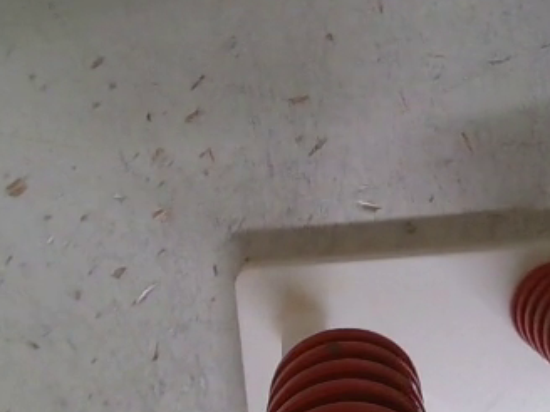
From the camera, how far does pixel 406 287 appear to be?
0.200m

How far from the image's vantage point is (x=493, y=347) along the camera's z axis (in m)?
0.201

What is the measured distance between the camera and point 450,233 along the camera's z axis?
0.210 m

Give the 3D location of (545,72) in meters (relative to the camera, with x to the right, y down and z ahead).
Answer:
(0.086, -0.042, 0.204)

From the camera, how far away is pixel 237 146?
0.688 ft

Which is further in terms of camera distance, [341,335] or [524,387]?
[524,387]

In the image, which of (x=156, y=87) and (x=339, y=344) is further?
(x=156, y=87)

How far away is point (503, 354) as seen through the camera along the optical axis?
20.1cm

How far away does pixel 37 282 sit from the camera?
21.7cm

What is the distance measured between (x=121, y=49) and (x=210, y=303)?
83mm

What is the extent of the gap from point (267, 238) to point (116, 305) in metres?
0.054

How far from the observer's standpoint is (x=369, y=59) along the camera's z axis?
205 millimetres

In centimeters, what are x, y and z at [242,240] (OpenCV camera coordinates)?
(-1.0, 1.1, 21.3)

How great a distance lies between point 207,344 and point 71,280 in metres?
0.048

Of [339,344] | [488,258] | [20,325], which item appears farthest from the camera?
[20,325]

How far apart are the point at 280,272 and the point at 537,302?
7.7 cm

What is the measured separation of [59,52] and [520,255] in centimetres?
15.3

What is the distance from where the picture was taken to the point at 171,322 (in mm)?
217

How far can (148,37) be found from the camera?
207mm

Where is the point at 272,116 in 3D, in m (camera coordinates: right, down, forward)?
(0.000, -0.027, 0.208)

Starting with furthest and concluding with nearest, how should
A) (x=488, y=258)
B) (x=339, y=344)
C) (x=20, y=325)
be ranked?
(x=20, y=325) > (x=488, y=258) > (x=339, y=344)

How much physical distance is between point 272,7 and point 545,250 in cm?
11.2

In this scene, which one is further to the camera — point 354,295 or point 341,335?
point 354,295
